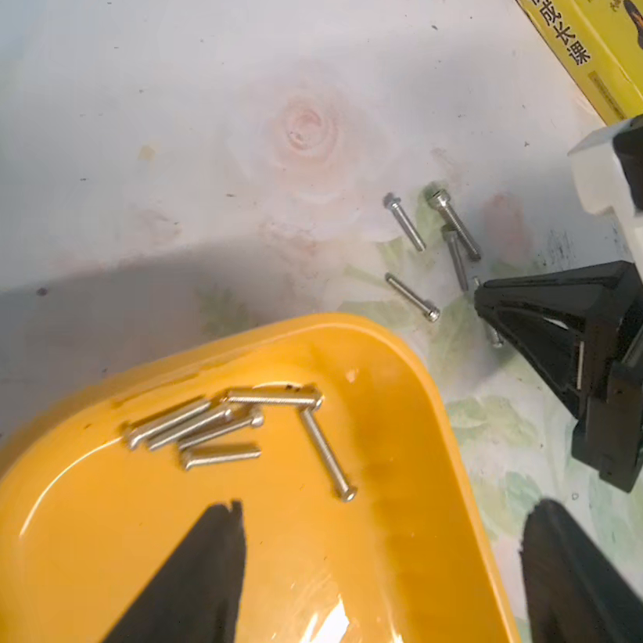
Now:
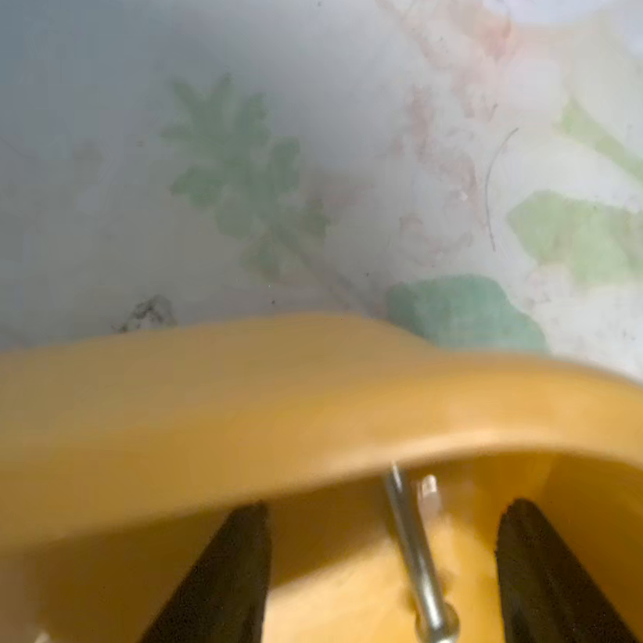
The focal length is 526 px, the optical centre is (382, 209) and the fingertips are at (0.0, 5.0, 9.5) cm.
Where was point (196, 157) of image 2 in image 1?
[209, 318]
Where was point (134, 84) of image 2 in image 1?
[183, 295]
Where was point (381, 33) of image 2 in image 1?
[268, 256]
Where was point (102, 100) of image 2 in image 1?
[173, 303]
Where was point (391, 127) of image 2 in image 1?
[279, 289]
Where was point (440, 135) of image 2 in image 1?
[298, 288]
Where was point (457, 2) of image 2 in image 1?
[293, 239]
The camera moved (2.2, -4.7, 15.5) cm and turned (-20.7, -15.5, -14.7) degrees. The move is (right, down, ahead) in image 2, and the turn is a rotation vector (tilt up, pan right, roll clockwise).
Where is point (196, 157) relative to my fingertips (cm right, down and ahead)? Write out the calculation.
Same point in image 1: (209, 318)
Lens distortion: small
With the camera's turn undone = (209, 318) rotated by (20.7, 15.5, 14.7) degrees = (360, 99)
Shift in x = 360 − 196 = 164 px
Pixels from centre = 360 − 382 = -22 px
Depth = (focal length × move right − pixels from centre × move ahead) ÷ shift = (526 × 2.2 − (-22) × 15.5) ÷ 164 = (1157.2 − (-341)) ÷ 164 = 1498.2 ÷ 164 = 9.1 cm
Right of the camera = (x − centre x) × depth ÷ focal length = (196 − 382) × 9.1 ÷ 526 = -3.2 cm
Down from the camera = (y − centre y) × depth ÷ focal length = (157 − 209) × 9.1 ÷ 526 = -0.9 cm
From the fingertips = (right, down, depth) − fingertips = (-3.2, -0.9, 9.1) − (0.0, 5.0, 9.5) = (-3.2, -5.9, -0.4) cm
Between the fingers? no
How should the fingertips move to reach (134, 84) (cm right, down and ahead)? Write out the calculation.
Same point in image 1: (183, 295)
Lens distortion: small
With the camera's turn undone = (183, 295) rotated by (20.7, 15.5, 14.7) degrees = (341, 71)
Shift in x = 341 − 134 = 207 px
Pixels from centre = 341 − 382 = -41 px
Depth = (focal length × move right − pixels from centre × move ahead) ÷ shift = (526 × 2.2 − (-41) × 15.5) ÷ 207 = (1157.2 − (-635.5)) ÷ 207 = 1792.7 ÷ 207 = 8.7 cm
Right of the camera ≈ -4.1 cm
Down from the camera ≈ -1.9 cm
From the fingertips = (right, down, depth) − fingertips = (-4.1, -1.9, 8.7) − (0.0, 5.0, 9.5) = (-4.1, -6.9, -0.8) cm
Between the fingers? no
